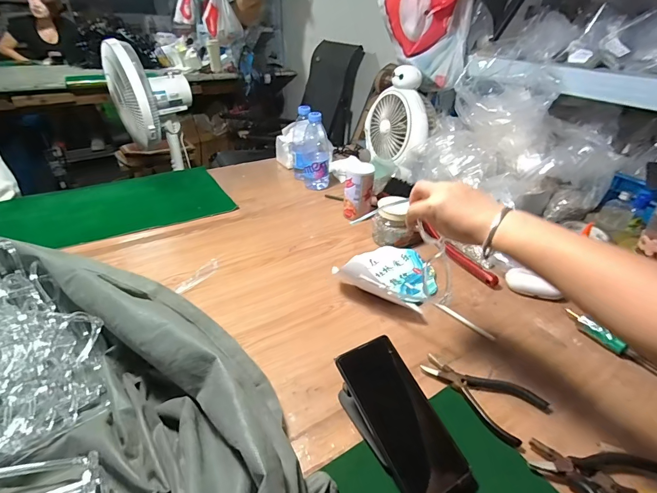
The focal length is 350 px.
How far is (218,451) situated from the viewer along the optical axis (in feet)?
1.086

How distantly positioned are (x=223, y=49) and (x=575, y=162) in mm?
2373

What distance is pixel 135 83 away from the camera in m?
1.045

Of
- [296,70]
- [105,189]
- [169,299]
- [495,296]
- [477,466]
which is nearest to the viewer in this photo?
[477,466]

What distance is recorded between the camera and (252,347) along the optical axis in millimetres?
508

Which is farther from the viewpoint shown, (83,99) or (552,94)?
(83,99)

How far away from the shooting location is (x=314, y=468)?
37.8 centimetres

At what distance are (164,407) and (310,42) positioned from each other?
2.424 m

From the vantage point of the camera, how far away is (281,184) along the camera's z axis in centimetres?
96.4

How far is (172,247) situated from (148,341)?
35.5 cm

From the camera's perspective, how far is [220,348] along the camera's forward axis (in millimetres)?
489

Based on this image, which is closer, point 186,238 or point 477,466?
point 477,466

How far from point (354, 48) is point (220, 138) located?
1064mm

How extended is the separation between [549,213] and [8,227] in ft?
3.750

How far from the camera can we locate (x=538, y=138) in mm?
796

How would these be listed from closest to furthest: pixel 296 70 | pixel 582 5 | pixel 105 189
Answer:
pixel 105 189, pixel 582 5, pixel 296 70

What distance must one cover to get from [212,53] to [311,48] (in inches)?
25.06

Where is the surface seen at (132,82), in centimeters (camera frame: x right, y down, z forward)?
(-58.1, -48.6, 104.5)

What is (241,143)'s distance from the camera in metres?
2.427

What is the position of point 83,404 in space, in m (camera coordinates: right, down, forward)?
(-0.292, 0.188, 0.420)

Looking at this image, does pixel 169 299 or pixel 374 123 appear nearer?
pixel 169 299

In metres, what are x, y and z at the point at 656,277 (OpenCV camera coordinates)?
(0.243, 0.023, 0.262)

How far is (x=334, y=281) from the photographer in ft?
2.074
